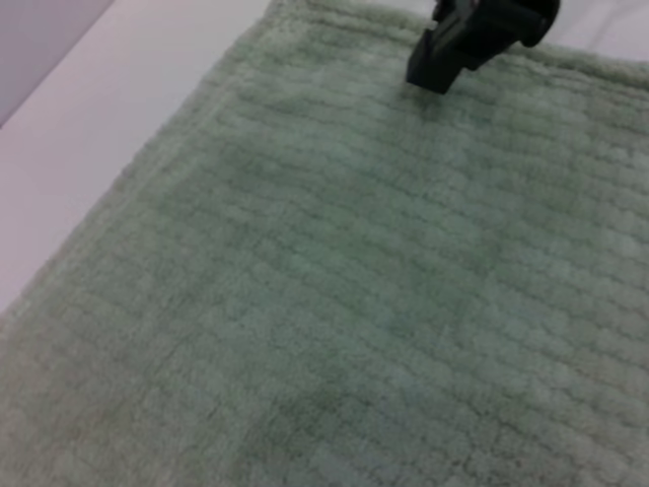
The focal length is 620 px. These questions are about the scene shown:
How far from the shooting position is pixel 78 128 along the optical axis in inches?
12.96

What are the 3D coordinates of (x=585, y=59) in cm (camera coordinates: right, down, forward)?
(11.2, -7.8, 26.1)

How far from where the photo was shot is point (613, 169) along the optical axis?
0.237 meters

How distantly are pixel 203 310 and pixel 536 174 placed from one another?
5.62 inches

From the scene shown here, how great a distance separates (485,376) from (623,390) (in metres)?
0.042

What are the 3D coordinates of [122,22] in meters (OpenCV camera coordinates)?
(-0.114, -0.131, 0.364)

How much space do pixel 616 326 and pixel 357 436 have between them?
9.5 centimetres

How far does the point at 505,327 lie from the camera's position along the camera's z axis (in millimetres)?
218

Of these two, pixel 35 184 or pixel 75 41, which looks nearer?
pixel 35 184

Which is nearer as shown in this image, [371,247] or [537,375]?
[537,375]

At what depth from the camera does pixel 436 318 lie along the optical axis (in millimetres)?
226

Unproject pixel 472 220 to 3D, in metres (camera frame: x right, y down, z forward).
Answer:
(0.060, -0.010, 0.241)

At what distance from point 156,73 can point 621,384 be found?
0.265 m

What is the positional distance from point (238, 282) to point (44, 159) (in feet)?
0.475

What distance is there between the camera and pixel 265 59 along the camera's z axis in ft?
1.016

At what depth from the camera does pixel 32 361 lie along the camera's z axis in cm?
25.7

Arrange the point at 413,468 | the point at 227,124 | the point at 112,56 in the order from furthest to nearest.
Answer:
the point at 112,56 > the point at 227,124 > the point at 413,468

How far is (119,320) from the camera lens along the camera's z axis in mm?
256

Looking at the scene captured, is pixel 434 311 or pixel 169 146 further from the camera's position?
pixel 169 146

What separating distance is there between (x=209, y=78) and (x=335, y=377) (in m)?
0.173

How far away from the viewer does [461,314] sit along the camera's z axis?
224mm

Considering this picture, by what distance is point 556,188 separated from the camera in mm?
239

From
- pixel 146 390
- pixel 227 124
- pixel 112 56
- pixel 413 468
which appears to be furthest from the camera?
pixel 112 56
